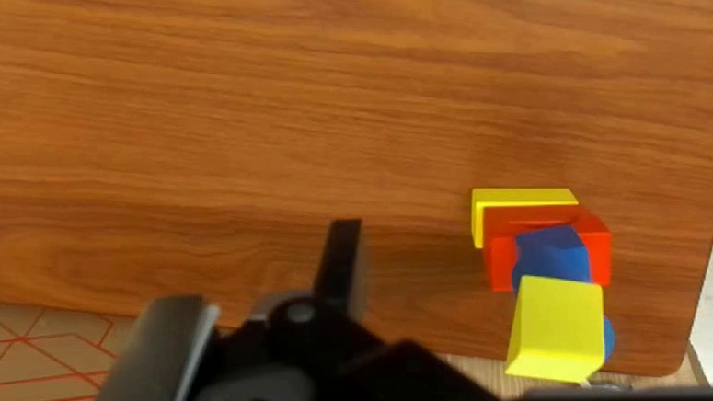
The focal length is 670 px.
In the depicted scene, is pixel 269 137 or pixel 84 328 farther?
pixel 84 328

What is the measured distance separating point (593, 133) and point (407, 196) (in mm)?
121

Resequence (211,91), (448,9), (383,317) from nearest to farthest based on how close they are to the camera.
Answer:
(448,9) < (211,91) < (383,317)

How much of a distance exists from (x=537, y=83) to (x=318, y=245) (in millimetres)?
170

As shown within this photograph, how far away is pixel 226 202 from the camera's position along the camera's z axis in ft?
1.422

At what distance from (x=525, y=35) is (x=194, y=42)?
0.195m

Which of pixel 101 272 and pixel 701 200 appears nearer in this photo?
pixel 701 200

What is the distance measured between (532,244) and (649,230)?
5.65 inches

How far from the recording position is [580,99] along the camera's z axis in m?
0.393

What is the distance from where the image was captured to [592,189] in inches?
16.08

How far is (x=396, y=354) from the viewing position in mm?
97

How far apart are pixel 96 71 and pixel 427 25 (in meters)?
0.197

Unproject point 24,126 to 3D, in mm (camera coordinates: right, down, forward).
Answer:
(-198, -45, 431)

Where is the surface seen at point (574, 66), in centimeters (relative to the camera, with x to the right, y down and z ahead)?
(13.0, -8.0, 38.8)

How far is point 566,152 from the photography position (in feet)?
1.323

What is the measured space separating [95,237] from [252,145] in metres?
0.118

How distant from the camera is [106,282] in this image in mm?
459

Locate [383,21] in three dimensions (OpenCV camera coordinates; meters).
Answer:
(0.016, -0.105, 0.392)

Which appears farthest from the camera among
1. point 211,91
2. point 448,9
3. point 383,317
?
point 383,317

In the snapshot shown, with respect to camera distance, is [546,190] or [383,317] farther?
[383,317]

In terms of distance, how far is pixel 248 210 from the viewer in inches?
17.06

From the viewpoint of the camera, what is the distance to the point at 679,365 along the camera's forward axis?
0.438 metres

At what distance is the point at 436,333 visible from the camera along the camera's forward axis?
17.55 inches
